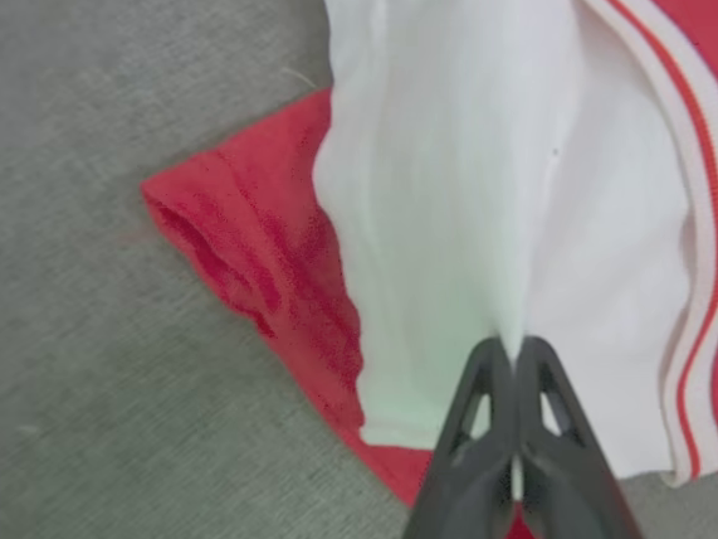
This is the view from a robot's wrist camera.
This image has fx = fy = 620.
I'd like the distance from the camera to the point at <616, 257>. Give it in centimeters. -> 14.6
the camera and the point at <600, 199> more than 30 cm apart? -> no
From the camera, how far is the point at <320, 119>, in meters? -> 0.183
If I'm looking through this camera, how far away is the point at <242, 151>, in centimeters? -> 18.0
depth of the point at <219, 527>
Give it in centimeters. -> 17.7
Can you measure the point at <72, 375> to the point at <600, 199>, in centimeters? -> 14.2
